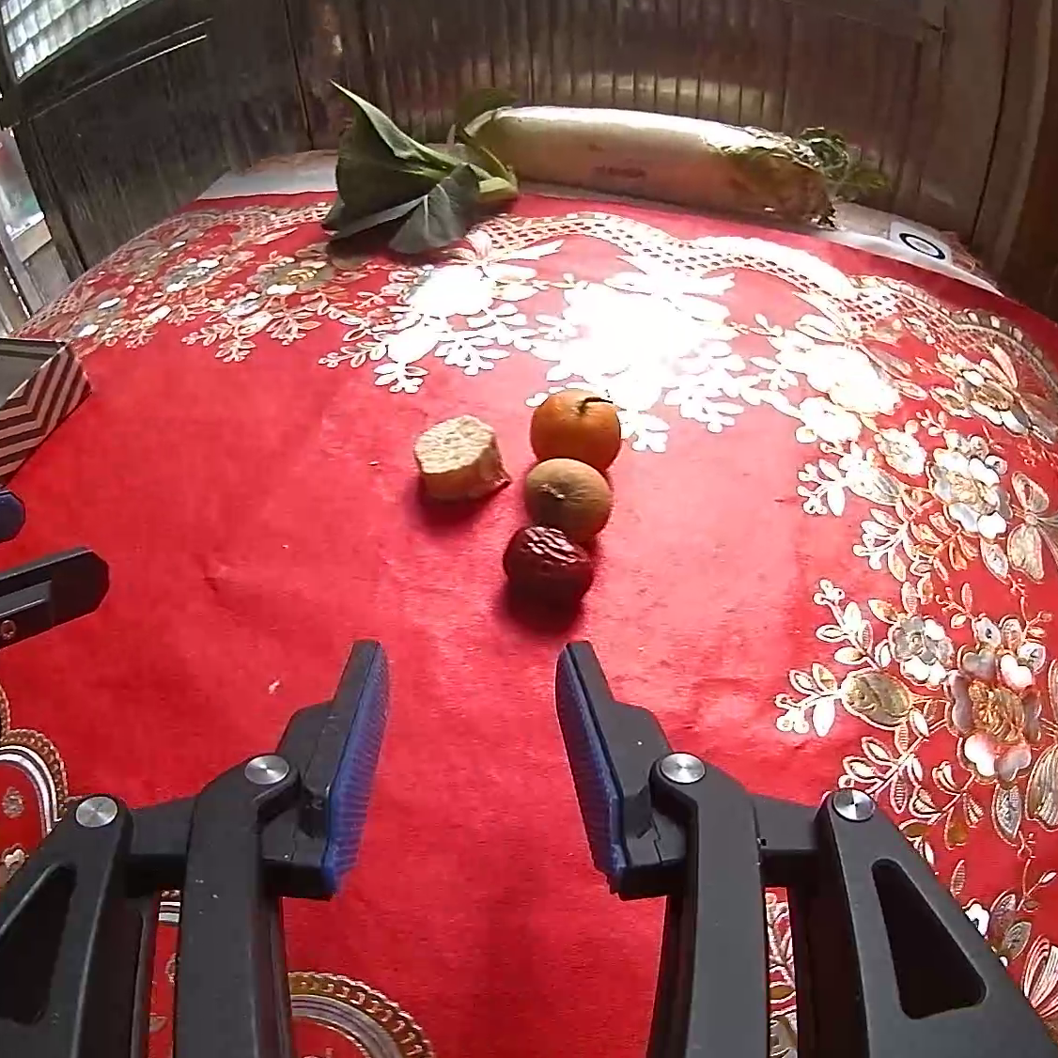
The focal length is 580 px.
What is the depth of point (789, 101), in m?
0.386
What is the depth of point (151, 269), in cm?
40.3
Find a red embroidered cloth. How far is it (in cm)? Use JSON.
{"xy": [878, 565], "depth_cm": 16.7}
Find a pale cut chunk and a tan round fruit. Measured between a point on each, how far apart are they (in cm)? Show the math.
Pale cut chunk: pixel (459, 462), depth ≈ 19.3 cm
Tan round fruit: pixel (569, 496), depth ≈ 17.4 cm
Offset in the image plane ≈ 3.5 cm
Depth offset = 19.3 - 17.4 = 1.9 cm
Distance = √(offset in the image plane² + depth offset²) = √(3.5² + 1.9²) = 4.0 cm
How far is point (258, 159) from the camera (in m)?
0.669
